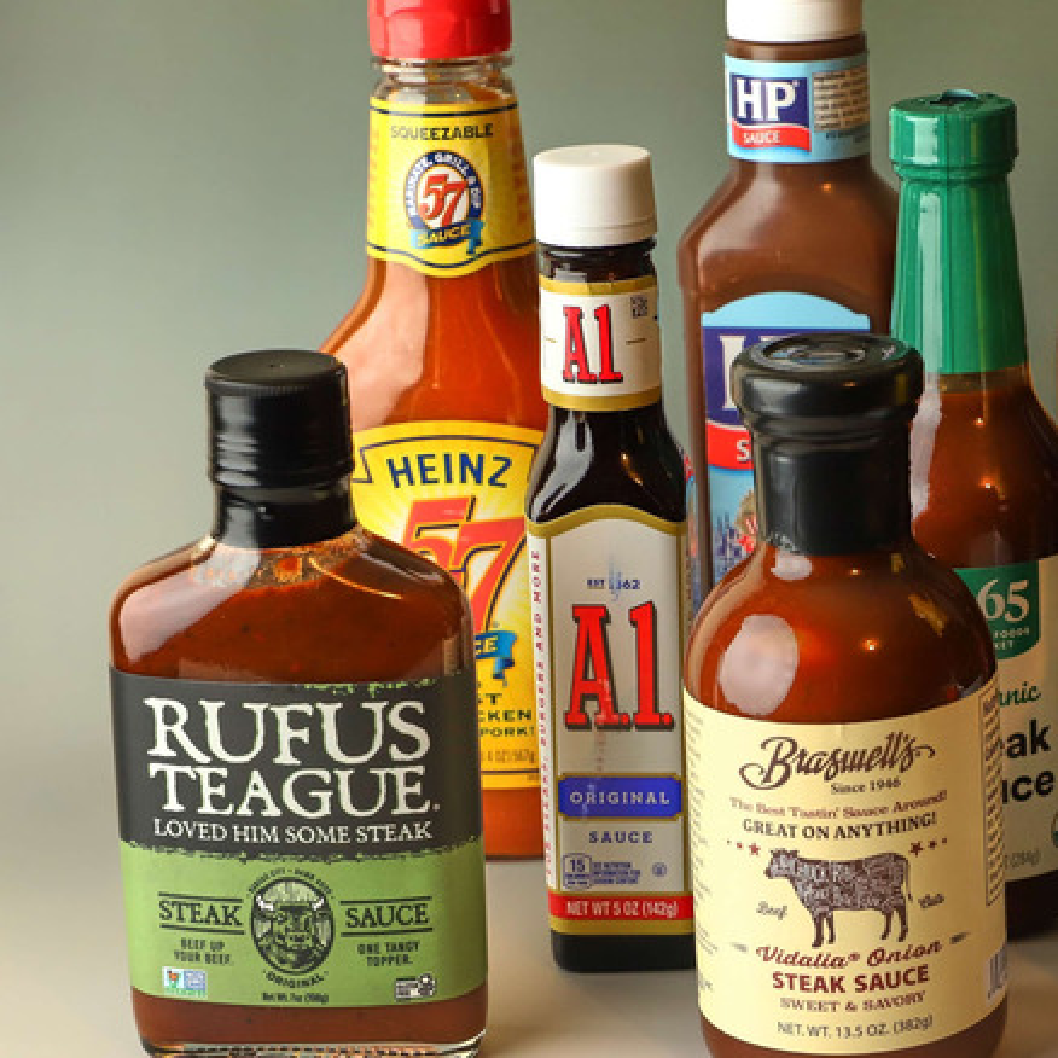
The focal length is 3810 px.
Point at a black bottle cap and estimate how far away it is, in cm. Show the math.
Position in the image: (278, 421)
Edge pixels: (211, 407), (351, 436)
Size in pixels = sqrt((351 - 211)^2 + (436 - 407)^2) = 143 px
Physical size: about 3.3 cm
Depth = focal length * physical size / size in pixels = 3810 * 3.3 / 143 = 87.9 cm
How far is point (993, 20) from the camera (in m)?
1.12
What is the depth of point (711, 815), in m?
0.88
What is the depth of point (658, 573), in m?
0.94
